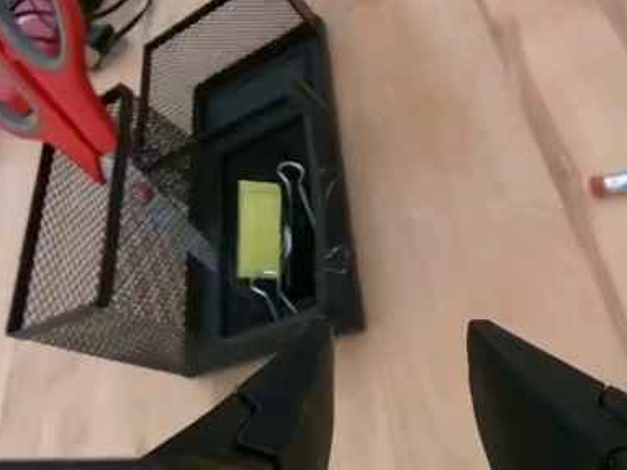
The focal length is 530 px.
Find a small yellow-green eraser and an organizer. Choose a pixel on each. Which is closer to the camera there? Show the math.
Small yellow-green eraser: at (261, 205), depth ≈ 26.3 cm
Organizer: at (133, 295), depth ≈ 20.6 cm
Depths: 20.6 < 26.3
Closer: organizer
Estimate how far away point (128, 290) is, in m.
0.204
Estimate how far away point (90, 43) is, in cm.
45.5
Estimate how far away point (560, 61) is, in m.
0.237
